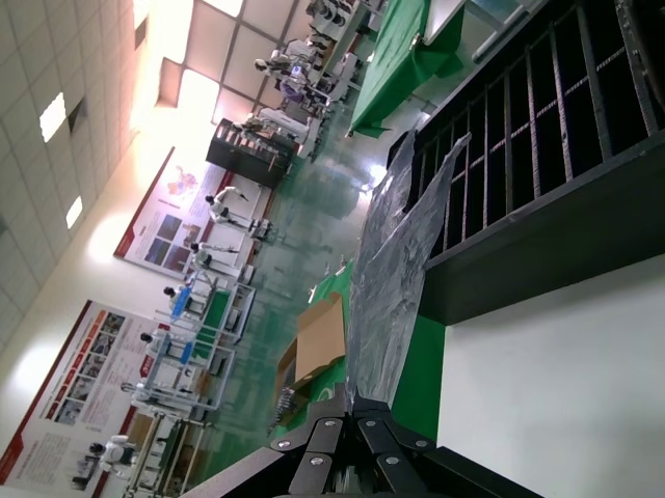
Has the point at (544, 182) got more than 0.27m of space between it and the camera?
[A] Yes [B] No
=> [A] Yes
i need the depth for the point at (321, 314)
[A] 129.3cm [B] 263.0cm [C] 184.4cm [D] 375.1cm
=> [A] 129.3cm
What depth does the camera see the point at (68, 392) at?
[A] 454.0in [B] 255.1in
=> [B] 255.1in
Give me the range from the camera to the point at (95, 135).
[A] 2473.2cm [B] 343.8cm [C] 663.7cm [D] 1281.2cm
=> [C] 663.7cm
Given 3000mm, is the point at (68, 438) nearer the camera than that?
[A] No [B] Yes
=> [A] No
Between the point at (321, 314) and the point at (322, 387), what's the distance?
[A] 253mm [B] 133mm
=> [A] 253mm
